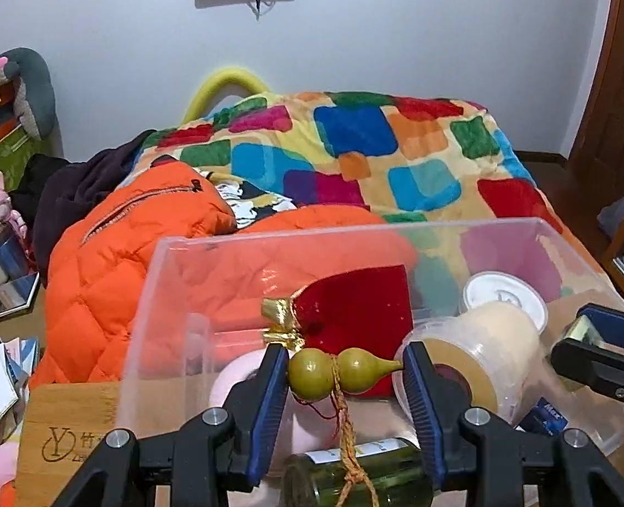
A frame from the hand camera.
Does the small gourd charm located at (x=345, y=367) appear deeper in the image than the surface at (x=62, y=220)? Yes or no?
No
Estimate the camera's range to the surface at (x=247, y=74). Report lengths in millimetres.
Roughly 1329 mm
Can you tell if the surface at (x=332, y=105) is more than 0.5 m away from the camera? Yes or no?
Yes
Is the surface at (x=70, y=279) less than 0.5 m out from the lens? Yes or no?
Yes
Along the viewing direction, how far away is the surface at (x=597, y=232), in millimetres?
Roughly 1328 mm
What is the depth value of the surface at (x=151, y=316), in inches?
Roughly 5.4 in
